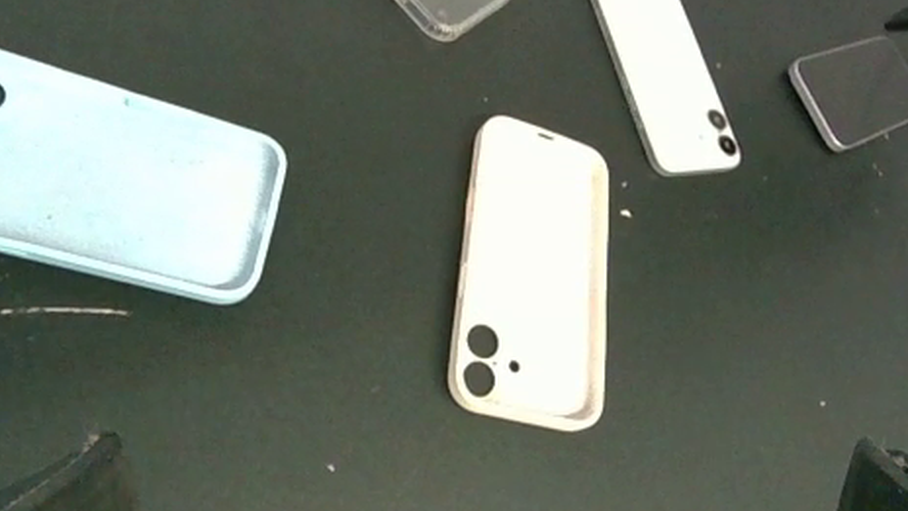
Suppose the blue case at (x=61, y=167) gets bumped rightward in the photo. Does that move it toward the centre? Answer: yes
If you cut the picture in two and binned the half with the white phone, which half, right or left, did you bin? Answer: right
To close up the packing gap between the gripper and the white phone, which direction should the white phone be pushed, as seen from the camera, left or right? Answer: left
